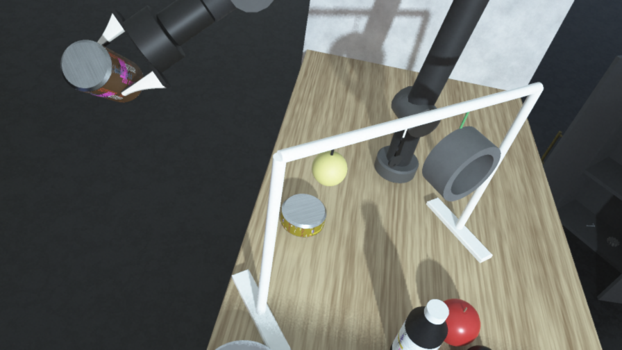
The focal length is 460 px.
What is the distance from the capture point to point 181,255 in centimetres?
163.5

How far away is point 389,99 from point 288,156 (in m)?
0.788

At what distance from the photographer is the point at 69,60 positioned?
22.95 inches

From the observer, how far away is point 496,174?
1058mm

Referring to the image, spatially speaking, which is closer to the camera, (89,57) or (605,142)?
(89,57)

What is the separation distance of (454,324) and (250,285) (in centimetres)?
32.3

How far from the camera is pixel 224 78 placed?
8.083ft

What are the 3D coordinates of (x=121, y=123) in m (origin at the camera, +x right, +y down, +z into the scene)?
(-0.864, -0.232, 2.087)

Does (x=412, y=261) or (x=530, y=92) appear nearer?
(x=530, y=92)

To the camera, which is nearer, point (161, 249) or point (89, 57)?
point (89, 57)

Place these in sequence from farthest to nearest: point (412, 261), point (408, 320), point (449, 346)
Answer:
point (412, 261), point (449, 346), point (408, 320)

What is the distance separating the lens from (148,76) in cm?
64.0

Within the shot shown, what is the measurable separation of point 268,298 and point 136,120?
5.313ft

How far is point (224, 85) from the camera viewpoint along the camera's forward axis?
7.932 feet

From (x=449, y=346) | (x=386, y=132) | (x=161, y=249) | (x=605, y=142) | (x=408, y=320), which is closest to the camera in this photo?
(x=386, y=132)

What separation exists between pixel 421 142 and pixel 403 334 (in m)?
0.562

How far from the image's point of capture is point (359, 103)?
1186mm

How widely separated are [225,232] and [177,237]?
177 mm

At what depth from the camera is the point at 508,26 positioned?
1216mm

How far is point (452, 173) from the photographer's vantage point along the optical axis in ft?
2.040

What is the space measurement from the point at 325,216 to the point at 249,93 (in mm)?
1662

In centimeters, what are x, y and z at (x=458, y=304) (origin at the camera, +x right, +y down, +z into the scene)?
(23.0, 20.2, 71.5)

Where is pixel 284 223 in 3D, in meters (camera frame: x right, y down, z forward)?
(-0.049, 0.090, 0.846)
